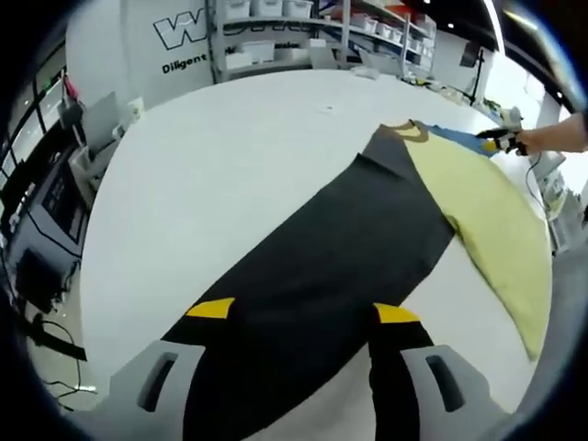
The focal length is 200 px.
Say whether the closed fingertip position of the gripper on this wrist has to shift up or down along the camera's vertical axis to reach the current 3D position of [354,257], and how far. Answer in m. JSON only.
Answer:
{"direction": "up", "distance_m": 0.021}

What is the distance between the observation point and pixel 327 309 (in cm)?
12.0

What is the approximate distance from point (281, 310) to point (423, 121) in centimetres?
51.4

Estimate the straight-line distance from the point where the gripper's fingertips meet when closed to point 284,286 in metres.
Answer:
0.010

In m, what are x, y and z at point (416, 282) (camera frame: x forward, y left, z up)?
(0.131, -0.096, -0.051)

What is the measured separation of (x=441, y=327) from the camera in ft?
0.345

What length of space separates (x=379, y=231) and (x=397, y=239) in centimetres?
1.8

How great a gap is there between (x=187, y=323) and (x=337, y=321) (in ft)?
0.298

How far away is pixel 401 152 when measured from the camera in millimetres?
246

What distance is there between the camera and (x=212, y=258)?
0.147 metres

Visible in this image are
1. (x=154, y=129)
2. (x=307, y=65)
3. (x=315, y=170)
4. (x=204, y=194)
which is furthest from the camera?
(x=307, y=65)

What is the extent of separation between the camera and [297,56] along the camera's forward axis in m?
1.598

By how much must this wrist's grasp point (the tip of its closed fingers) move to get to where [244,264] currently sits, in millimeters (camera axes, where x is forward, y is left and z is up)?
(18, 38, 17)

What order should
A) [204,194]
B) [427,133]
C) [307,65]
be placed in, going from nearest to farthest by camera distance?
[204,194] < [427,133] < [307,65]

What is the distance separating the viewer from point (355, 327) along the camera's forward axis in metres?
0.111

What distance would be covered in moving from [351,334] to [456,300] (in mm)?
104

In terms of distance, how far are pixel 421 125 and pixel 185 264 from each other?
1.578 ft

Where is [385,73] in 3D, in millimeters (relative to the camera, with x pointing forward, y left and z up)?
(1105, -691, 1152)

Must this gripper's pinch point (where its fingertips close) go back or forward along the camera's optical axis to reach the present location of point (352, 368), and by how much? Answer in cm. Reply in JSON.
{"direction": "back", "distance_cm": 2.9}

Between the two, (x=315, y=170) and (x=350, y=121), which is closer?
(x=315, y=170)

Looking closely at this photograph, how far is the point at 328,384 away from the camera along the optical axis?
0.090 metres

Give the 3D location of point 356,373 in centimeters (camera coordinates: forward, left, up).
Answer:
(9.3, -3.8, -10.0)

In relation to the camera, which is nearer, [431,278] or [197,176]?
[431,278]

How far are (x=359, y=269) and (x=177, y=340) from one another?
0.418 ft

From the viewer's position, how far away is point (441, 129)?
338 millimetres

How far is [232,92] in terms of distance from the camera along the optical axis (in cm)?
48.8

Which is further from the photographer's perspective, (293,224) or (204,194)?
(204,194)
